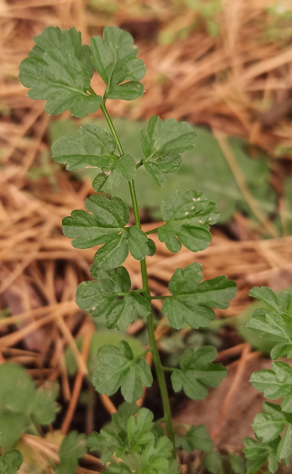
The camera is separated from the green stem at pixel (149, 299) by 125 millimetres.
